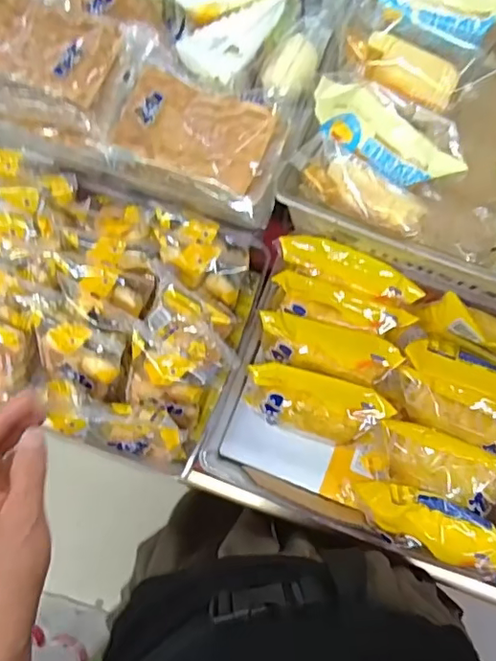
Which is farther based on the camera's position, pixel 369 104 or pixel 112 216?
pixel 112 216

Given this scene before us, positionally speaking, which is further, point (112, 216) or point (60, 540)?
point (60, 540)

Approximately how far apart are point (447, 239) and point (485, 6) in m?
0.175

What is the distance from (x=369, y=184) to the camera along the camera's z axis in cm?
41.9

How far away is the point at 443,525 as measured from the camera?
1.571ft

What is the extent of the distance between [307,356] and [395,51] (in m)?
0.261

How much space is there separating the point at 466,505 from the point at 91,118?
476 millimetres

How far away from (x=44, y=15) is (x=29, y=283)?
223mm

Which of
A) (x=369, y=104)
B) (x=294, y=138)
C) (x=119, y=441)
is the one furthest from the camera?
(x=119, y=441)

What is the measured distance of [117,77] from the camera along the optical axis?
456 millimetres

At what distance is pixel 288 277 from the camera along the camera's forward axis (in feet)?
1.718

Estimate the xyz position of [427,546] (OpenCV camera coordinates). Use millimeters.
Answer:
(161, 194, 471)

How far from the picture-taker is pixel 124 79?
455 millimetres

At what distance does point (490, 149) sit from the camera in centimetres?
49.9

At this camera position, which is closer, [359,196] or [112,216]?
[359,196]

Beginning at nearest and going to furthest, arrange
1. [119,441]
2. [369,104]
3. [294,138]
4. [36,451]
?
[36,451] → [369,104] → [294,138] → [119,441]

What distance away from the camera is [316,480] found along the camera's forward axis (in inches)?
21.81

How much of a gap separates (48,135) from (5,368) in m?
0.215

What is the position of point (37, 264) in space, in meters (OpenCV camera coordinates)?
(-0.200, -0.060, 0.536)

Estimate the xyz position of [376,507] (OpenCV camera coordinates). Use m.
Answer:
(0.117, 0.161, 0.480)

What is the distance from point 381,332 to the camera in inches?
20.76

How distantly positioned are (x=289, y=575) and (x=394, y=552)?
0.445 ft

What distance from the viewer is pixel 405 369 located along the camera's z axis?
512 millimetres
